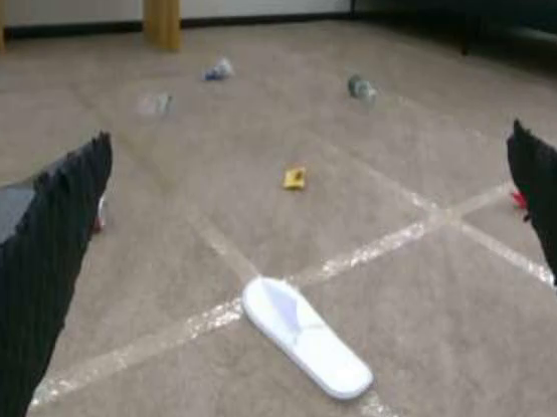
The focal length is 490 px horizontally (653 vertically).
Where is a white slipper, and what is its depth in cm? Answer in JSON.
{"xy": [306, 335], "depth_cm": 81.8}
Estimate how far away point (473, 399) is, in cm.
74.4
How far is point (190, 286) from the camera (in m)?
0.914
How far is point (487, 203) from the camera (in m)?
1.303
